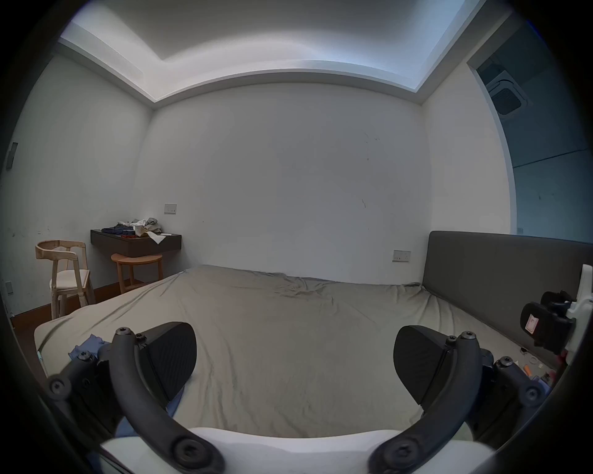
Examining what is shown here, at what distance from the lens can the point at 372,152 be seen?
1299 mm

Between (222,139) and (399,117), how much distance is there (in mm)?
1709

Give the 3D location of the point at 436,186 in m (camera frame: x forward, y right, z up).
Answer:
(1.191, 1.239, 0.458)

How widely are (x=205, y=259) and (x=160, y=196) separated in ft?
2.914

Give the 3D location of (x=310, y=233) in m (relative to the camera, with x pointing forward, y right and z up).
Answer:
(1.384, 0.111, 0.037)

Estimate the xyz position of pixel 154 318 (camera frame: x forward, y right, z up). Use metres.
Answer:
(0.523, -0.593, -0.334)

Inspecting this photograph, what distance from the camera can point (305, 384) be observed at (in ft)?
1.219

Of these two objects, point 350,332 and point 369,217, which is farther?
point 369,217

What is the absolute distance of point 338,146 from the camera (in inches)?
52.02

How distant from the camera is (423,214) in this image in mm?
1282

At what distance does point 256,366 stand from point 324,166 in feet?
4.499

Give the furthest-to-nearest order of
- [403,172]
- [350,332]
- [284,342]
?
[403,172] → [350,332] → [284,342]

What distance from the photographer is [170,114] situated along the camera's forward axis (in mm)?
1418

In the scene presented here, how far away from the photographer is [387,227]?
1.327 meters

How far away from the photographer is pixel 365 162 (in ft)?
4.299

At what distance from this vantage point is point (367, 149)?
1301 millimetres

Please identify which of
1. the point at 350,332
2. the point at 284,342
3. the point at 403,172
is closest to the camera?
the point at 284,342

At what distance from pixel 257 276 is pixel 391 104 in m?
2.039

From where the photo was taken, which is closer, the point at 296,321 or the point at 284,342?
the point at 284,342

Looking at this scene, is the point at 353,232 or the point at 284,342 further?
the point at 353,232

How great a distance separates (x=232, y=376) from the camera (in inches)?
14.54

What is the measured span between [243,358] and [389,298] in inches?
38.74

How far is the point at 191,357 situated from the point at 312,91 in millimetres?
1924
